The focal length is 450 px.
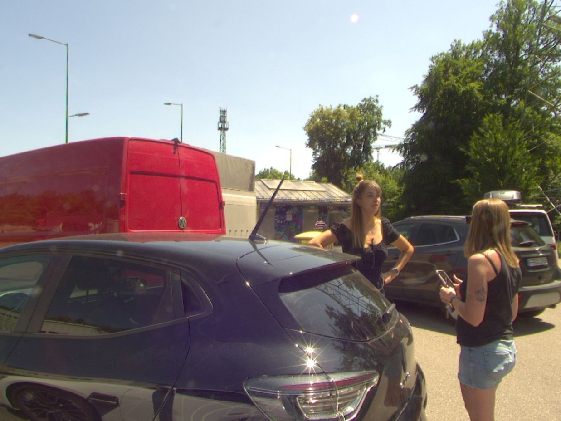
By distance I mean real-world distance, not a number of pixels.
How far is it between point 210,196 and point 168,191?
2.49 feet

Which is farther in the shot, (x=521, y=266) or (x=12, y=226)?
(x=12, y=226)

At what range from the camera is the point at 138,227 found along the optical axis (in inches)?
195

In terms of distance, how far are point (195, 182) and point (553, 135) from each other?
56405 mm

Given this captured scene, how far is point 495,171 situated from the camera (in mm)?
32103

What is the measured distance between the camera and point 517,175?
31917 mm

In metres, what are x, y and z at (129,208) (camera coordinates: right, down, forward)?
(-1.68, -0.01, 4.86)

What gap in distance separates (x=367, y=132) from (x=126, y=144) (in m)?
61.9

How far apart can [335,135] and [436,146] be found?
18.0 meters

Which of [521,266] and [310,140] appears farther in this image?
[310,140]

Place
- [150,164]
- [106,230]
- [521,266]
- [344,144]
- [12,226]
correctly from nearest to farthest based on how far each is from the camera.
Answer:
[521,266] → [106,230] → [150,164] → [12,226] → [344,144]

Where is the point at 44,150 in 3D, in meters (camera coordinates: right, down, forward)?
(-3.15, -0.76, 5.79)

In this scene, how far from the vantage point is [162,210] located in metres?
5.24

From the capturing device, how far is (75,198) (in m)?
5.20

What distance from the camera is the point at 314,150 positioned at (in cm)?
6917

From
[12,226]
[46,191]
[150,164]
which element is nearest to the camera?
[150,164]

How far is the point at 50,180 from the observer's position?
18.4 feet

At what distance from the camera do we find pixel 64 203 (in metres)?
5.33

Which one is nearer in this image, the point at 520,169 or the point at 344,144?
the point at 520,169

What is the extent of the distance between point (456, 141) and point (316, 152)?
76.2 ft

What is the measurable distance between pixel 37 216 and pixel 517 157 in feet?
107

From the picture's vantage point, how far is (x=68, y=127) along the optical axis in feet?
87.7

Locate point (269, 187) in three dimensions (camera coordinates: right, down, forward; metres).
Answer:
(-0.79, -1.52, 30.62)
